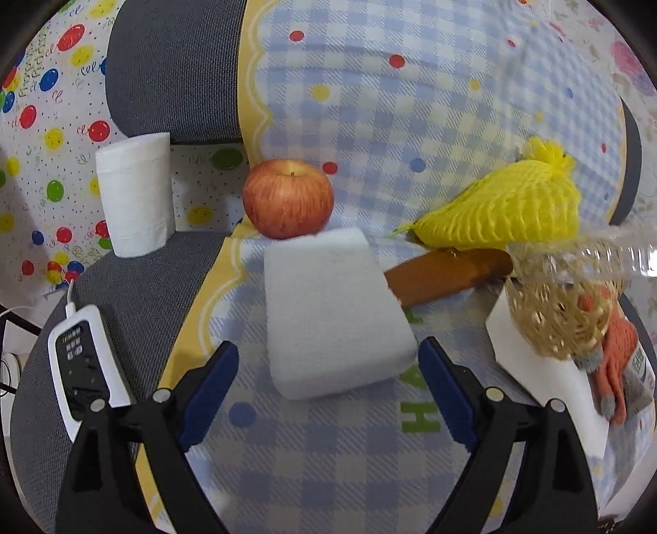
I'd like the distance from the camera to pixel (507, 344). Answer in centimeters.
I'd estimate 12.1 centimeters.
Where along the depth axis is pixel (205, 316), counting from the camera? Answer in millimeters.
Approximately 158 millimeters.
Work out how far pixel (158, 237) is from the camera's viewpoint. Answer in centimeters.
It's 19.4 centimeters away.
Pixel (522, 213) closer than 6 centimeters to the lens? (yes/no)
no
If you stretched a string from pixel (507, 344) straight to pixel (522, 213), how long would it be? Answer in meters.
Looks like 0.080 meters.
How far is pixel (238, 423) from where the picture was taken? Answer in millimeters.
111 millimeters from the camera.
